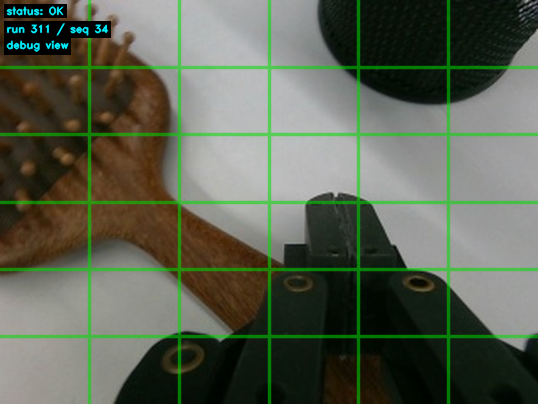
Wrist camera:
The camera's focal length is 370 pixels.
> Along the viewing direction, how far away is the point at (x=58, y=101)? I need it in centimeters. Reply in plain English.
Its depth is about 10.1 centimetres.
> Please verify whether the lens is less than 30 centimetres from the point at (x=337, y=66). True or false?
true
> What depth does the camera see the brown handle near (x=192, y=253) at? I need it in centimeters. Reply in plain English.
Roughly 10.5 centimetres.
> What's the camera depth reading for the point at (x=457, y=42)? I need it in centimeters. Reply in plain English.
Roughly 10.8 centimetres from the viewpoint.
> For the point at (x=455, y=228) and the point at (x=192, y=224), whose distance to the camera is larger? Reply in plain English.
The point at (x=455, y=228) is the more distant one.
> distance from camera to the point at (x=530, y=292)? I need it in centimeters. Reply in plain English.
Estimated at 11.2 centimetres.
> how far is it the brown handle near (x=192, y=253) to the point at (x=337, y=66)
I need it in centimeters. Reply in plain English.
Best guess: 9.1 centimetres.
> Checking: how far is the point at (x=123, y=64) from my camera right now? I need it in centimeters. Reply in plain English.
Roughly 10.4 centimetres from the viewpoint.
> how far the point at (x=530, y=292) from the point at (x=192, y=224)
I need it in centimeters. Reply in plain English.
Around 10.9 centimetres, point to point.
